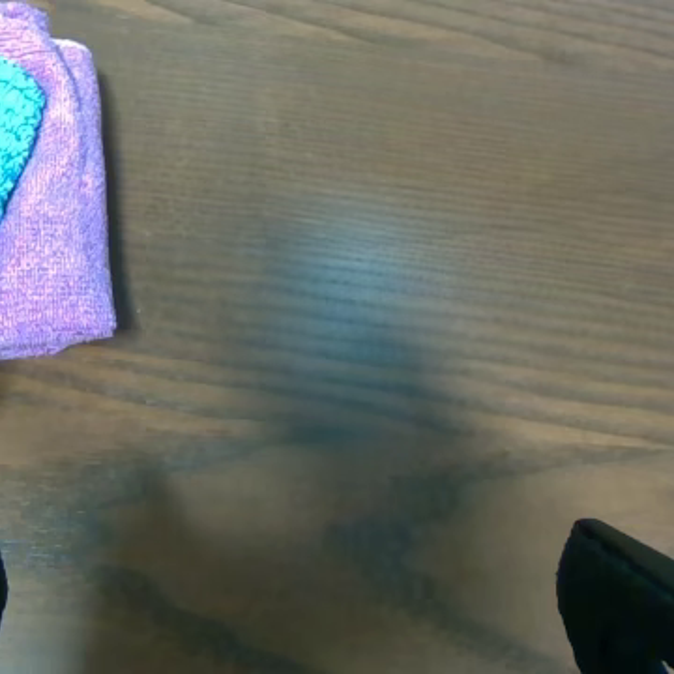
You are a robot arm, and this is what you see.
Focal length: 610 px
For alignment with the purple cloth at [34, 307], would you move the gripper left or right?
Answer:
left
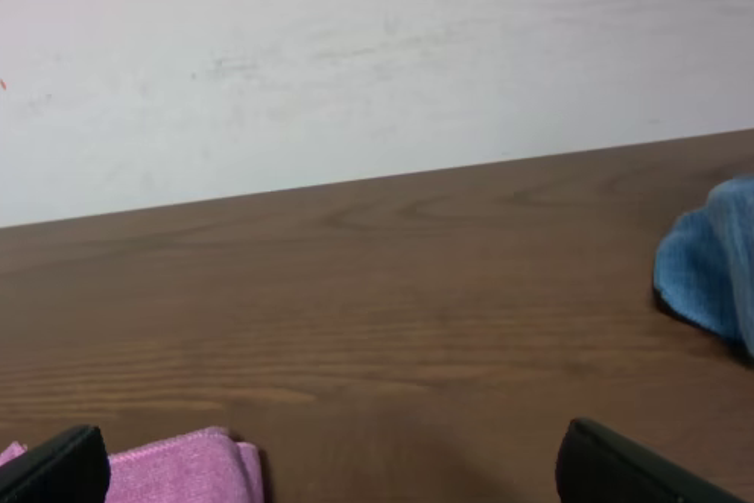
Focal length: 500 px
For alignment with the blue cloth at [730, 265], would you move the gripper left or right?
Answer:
right
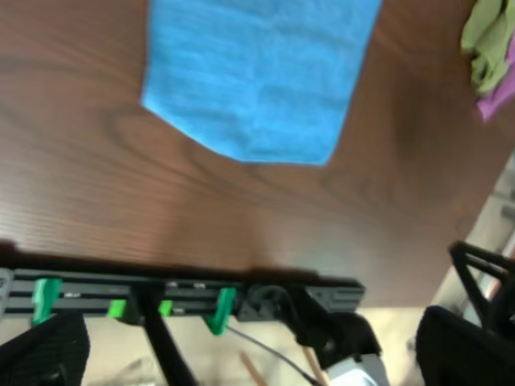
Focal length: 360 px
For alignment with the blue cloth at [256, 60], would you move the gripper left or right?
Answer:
right
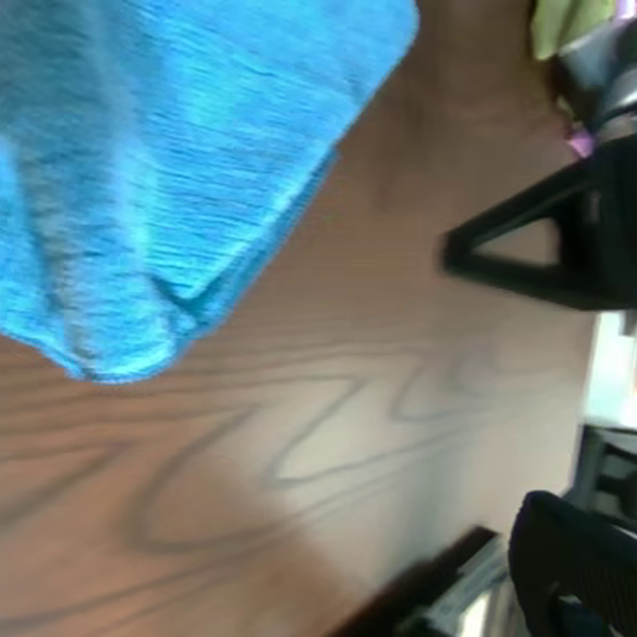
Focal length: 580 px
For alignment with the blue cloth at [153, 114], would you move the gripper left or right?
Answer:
left
